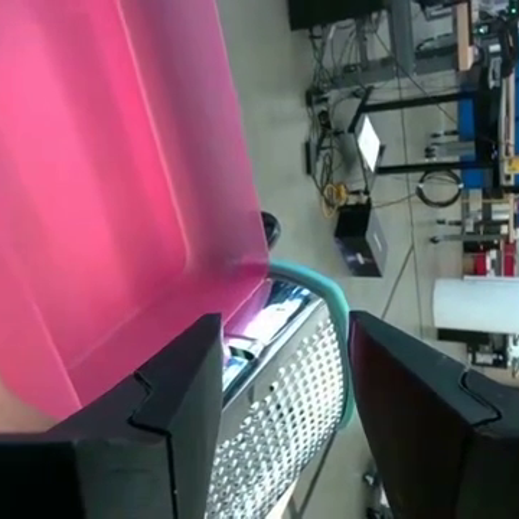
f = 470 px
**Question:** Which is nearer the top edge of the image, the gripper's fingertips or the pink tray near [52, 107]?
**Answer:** The pink tray near [52, 107] is closer to the top edge than the gripper's fingertips.

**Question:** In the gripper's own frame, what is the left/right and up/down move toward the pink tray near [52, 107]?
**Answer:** Go 4.8 inches to the left and 1.6 inches up.

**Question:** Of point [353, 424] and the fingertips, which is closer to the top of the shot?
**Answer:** The fingertips are closer to the top edge than point [353, 424].

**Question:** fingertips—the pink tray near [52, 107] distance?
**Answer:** Looks like 8.7 inches.

